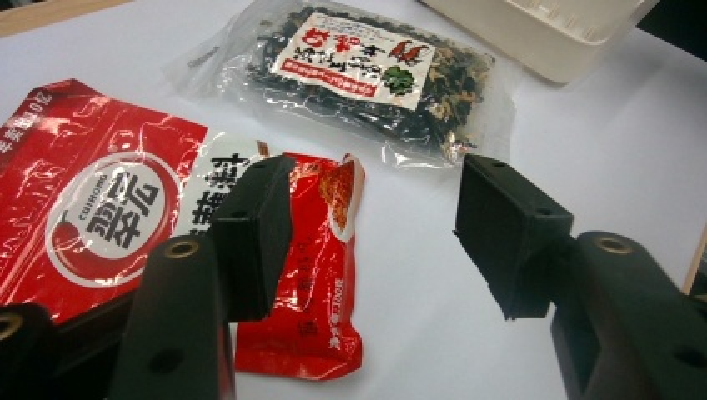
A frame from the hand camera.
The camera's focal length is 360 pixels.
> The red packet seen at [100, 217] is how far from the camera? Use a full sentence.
The estimated depth of the red packet seen at [100, 217] from the camera is 20.5 cm.
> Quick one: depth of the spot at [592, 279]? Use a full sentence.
Along the camera's viewing axis, the spot at [592, 279] is 6.5 cm out.
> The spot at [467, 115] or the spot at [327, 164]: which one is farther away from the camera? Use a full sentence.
In this photo, of the spot at [467, 115] and the spot at [327, 164], the more distant one is the spot at [467, 115].
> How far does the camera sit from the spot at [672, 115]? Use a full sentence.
The z-distance from the camera to the spot at [672, 115] is 36.8 cm.
